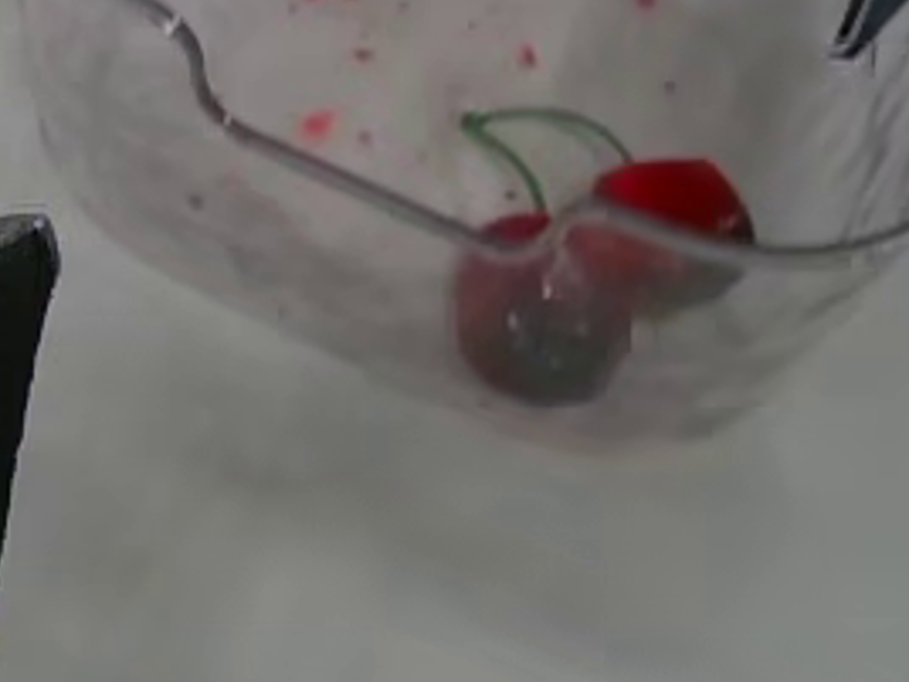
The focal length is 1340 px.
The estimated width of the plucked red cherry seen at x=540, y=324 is 29 millimetres.
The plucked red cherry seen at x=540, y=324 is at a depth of 218 millimetres.
